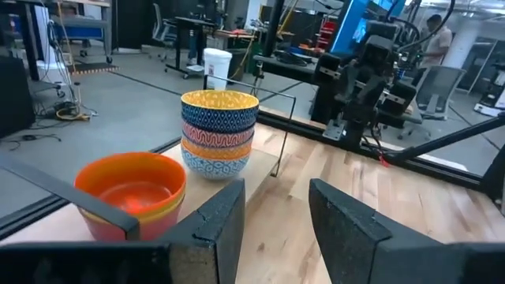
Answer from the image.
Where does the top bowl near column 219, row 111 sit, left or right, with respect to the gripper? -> left
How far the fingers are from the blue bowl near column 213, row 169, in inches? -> 11.7in
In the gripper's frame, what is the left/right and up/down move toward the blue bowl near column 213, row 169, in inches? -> 3.0in left, 4.5in down
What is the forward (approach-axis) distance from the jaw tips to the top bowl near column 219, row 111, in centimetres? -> 25.0cm
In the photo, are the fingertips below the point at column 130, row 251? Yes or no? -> no
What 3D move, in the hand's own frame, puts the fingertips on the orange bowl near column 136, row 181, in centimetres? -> 17.4cm left, 11.1cm down, 21.5cm forward
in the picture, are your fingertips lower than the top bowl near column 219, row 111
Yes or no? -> yes
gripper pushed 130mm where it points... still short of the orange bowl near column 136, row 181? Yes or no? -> yes
